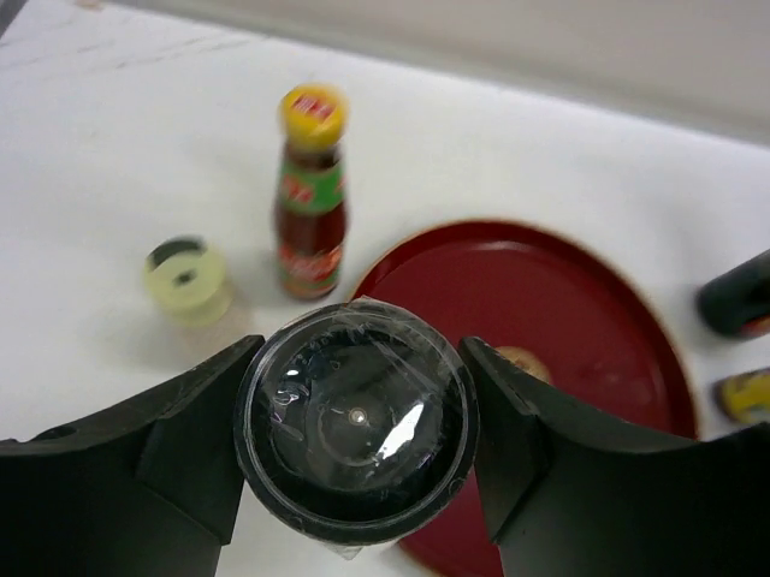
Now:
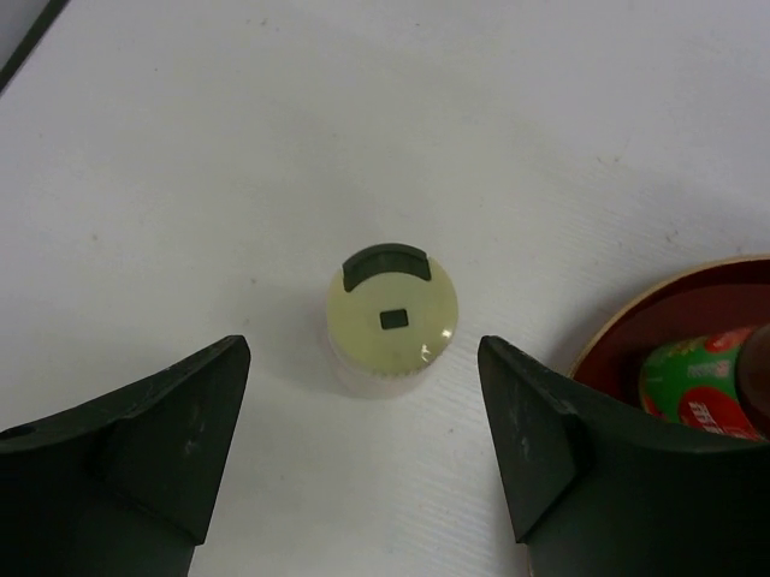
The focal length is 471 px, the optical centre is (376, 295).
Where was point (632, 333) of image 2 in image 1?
[386, 287]
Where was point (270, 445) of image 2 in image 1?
hidden
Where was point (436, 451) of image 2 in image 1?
hidden
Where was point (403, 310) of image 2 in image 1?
[188, 273]
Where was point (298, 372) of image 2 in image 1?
[154, 364]
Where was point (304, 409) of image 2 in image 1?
hidden
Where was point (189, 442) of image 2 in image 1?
on the gripper
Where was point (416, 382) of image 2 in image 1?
hidden
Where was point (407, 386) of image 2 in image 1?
hidden
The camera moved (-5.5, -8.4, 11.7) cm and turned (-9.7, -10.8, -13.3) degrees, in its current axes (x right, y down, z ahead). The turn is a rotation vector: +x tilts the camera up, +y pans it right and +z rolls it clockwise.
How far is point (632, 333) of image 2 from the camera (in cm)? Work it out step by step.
Same point in image 1: (386, 287)
Lens distortion: small
With the camera's turn undone = (386, 287) rotated by (9.7, 10.8, 13.3) degrees = (488, 219)
Shift in x = 488 - 632 = -144 px
Pixels from centre = 488 - 376 = 112 px
Depth = (focal length * move right - pixels from centre * move ahead) / shift = (471 * (-5.5) - 112 * 11.7) / (-144) = (-2590.5 - 1310.4) / (-144) = -3900.9 / (-144) = 27.1 cm
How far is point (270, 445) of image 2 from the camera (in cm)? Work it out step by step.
Same point in image 1: hidden, so can't triangulate
Depth by eye ≈ 25.3 cm
